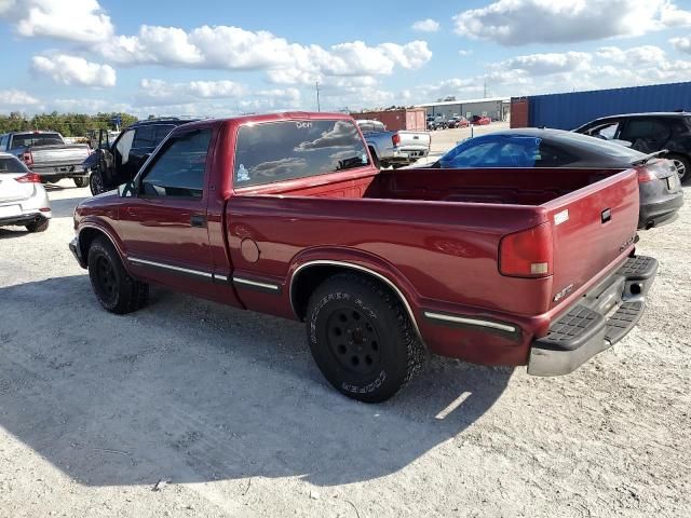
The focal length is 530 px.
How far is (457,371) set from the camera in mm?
3732

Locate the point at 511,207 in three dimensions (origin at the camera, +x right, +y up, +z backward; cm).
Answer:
(79, 24, -254)

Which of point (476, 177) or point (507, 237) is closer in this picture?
point (507, 237)

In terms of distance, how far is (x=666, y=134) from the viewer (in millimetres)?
10398

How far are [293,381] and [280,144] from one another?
1831mm

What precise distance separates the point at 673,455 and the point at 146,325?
165 inches

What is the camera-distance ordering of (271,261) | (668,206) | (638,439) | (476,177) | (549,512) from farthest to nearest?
(668,206)
(476,177)
(271,261)
(638,439)
(549,512)

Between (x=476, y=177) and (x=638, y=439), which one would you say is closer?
(x=638, y=439)

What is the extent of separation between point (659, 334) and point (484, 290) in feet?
7.29

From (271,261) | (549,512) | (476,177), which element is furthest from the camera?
(476,177)

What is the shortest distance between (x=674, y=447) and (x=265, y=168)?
3.14 meters

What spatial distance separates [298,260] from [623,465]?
2.10m

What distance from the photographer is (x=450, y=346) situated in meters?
2.91

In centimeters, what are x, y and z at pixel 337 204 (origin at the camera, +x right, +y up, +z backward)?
(-5, 32, -316)

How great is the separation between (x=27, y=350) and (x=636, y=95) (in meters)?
23.7

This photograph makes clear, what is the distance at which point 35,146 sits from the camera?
53.4 ft

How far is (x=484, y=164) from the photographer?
23.1 feet

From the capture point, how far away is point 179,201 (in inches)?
164

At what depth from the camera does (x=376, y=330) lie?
3.12 metres

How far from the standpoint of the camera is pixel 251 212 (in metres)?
3.58

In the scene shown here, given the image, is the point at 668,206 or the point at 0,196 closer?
the point at 668,206

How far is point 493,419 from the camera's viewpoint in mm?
3156

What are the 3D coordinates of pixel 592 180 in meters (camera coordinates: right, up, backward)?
(1.84, 0.58, -3.98)
